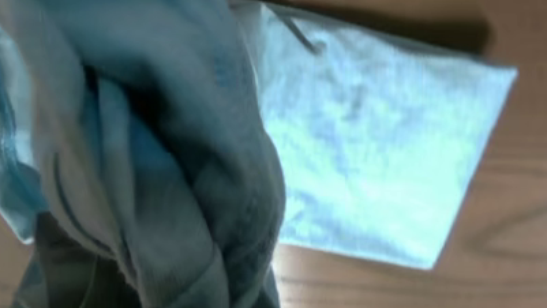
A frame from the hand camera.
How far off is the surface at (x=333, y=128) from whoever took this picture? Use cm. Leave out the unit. 27.2
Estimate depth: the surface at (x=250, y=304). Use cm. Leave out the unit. 7.6
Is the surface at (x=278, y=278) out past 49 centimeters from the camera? No
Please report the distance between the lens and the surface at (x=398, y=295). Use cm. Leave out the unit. 34.6
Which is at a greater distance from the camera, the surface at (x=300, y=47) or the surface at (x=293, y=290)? surface at (x=293, y=290)
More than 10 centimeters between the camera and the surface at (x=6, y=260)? Yes
